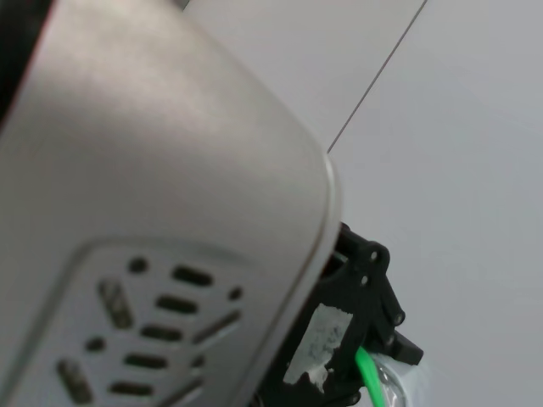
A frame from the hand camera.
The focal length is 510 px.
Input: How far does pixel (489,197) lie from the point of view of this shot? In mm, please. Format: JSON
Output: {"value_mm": 441}
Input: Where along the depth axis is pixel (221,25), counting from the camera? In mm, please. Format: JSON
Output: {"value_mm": 712}
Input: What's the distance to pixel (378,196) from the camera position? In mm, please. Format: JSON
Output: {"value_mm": 500}
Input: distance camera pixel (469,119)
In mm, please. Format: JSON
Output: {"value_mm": 471}
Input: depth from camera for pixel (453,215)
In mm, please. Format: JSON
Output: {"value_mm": 454}
